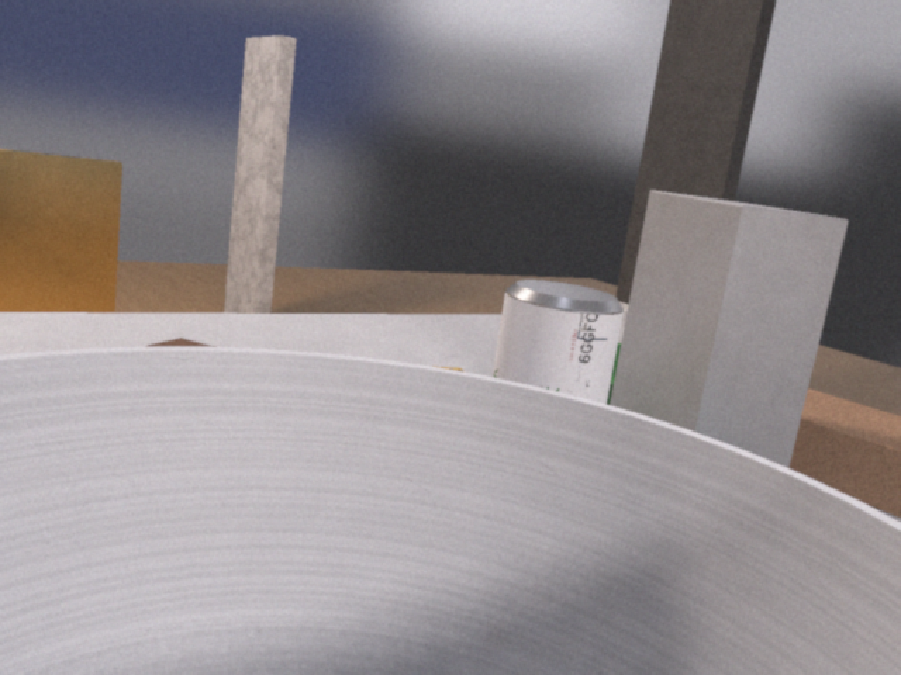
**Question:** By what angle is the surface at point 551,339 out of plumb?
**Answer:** 0 deg

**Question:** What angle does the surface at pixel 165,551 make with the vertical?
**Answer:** 8 deg

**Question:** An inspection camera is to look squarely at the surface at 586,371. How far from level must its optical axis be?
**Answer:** 0 deg

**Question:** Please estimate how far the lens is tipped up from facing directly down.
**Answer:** 78 deg

